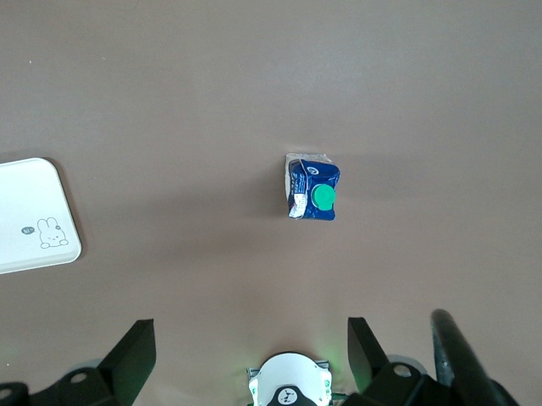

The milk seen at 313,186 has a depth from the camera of 17.3 in.
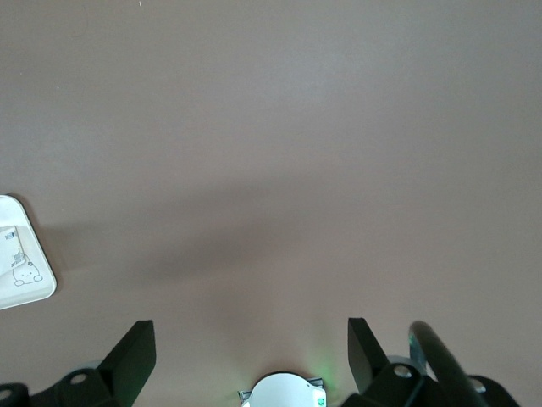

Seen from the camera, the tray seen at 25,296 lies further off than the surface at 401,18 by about 4.9 in.
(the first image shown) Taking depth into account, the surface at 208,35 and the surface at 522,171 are 25.4 in apart.
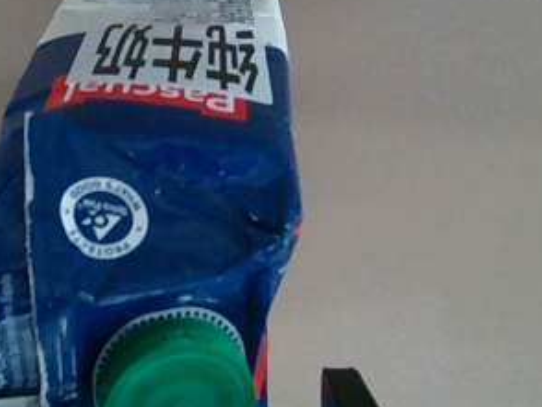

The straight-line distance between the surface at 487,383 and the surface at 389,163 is 6.4 in.
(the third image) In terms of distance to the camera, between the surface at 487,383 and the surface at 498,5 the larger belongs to the surface at 487,383.
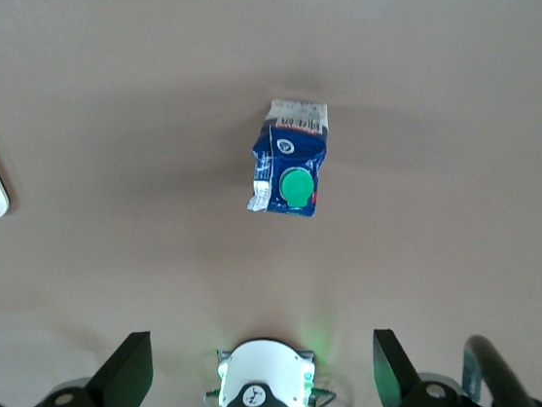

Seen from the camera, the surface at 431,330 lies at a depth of 26.2 in.
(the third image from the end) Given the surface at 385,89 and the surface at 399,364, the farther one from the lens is the surface at 385,89.
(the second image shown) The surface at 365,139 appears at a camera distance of 23.1 in.
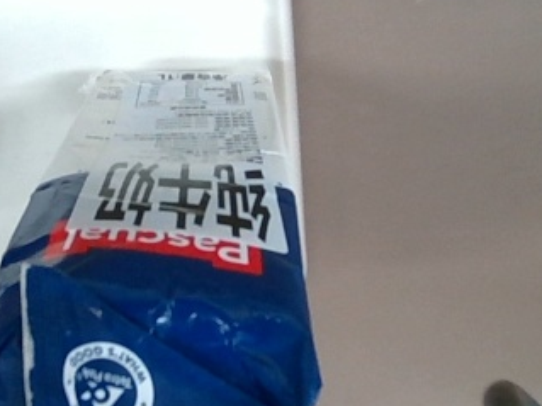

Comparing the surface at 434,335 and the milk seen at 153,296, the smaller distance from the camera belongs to the milk seen at 153,296.
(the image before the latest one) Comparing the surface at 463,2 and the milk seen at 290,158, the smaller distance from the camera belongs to the milk seen at 290,158.
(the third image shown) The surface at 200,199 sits 5.5 in from the camera.
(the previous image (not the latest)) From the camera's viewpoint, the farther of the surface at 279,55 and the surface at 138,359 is the surface at 279,55.
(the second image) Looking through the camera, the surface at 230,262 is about 25.5 in away.
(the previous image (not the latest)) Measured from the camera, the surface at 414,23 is 17.9 in away.
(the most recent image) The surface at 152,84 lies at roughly 10.6 in from the camera.
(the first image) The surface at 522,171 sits 24.8 in from the camera.
